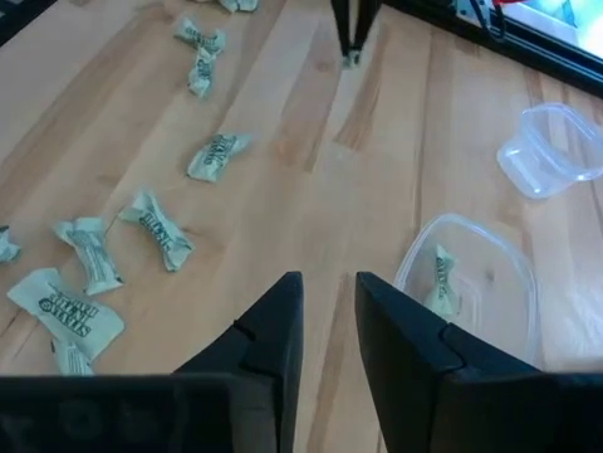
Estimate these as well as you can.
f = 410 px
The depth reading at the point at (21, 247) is 25cm.
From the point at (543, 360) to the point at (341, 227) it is 19cm.
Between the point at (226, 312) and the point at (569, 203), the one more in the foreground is the point at (226, 312).
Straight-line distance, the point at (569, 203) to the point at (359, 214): 25cm.
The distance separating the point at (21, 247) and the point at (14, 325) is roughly 5cm.
